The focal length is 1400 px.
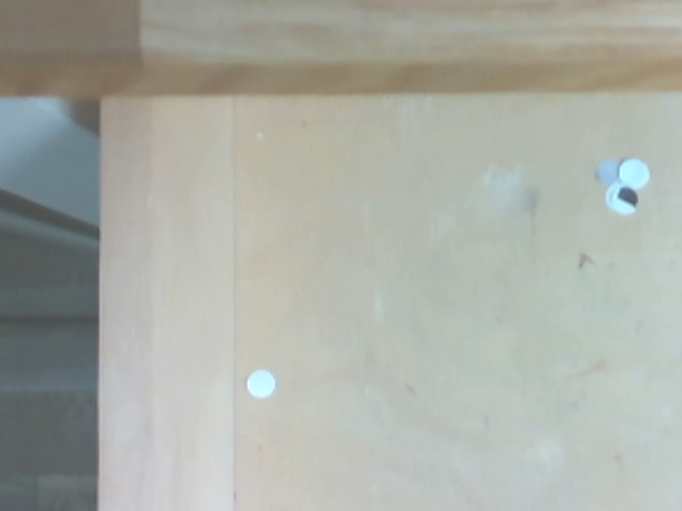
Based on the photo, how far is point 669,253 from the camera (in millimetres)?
392

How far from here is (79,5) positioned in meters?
0.22

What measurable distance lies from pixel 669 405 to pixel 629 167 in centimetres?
6.9

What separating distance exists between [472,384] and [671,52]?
0.20 metres

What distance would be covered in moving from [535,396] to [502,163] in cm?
6.8

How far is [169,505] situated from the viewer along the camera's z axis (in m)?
0.34

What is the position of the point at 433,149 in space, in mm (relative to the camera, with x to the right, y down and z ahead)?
(26, -31, 401)

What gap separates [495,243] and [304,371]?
0.215 ft

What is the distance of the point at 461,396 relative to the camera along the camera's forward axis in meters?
0.40

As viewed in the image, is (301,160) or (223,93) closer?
(223,93)

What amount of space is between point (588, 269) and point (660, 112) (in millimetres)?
49

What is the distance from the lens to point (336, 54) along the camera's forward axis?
0.697 ft

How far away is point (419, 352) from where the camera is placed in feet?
1.31

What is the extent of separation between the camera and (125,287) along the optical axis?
32.2cm

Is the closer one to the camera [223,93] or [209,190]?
[223,93]

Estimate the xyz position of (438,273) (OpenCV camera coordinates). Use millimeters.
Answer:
(28, 5, 399)

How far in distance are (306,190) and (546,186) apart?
6.9 centimetres

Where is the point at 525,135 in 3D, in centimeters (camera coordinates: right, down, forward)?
(5.3, -3.5, 39.8)

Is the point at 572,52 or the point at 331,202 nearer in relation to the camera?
the point at 572,52

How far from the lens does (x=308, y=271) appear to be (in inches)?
15.84

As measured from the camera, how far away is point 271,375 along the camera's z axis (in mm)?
402
